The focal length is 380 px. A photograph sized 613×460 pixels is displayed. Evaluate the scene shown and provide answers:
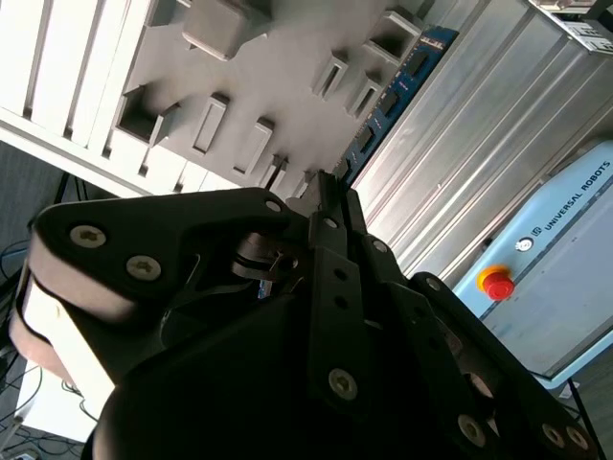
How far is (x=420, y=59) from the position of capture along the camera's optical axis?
0.458 ft

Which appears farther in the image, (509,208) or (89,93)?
(509,208)

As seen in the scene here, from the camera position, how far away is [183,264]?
0.272 feet

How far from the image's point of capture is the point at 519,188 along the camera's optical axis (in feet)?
1.294

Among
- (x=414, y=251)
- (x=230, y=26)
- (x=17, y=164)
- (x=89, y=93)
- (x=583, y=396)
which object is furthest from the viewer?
(x=583, y=396)

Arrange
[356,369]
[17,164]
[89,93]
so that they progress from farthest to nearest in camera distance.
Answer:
[17,164] > [89,93] > [356,369]

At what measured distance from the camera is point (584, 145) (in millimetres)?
354

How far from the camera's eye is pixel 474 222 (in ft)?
1.366

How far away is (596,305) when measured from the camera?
431mm

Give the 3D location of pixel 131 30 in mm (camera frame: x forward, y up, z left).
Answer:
(327, 171, 151)

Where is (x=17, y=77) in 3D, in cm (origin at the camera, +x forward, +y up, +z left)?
(35.1, 14.0, 26.9)

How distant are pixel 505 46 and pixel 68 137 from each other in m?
0.424

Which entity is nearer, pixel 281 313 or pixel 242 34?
pixel 281 313

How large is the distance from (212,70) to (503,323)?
42.0cm

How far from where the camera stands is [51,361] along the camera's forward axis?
86 millimetres

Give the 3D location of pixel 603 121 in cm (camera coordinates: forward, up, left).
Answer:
(35.6, 10.0, -28.4)

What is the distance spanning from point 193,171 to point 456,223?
0.947ft

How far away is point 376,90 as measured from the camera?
32.1cm

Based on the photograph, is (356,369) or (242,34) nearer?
(356,369)

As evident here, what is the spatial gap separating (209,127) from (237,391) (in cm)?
32.6

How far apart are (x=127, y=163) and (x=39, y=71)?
109 millimetres

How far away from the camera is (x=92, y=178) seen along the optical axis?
1.318 feet

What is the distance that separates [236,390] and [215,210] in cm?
5.2
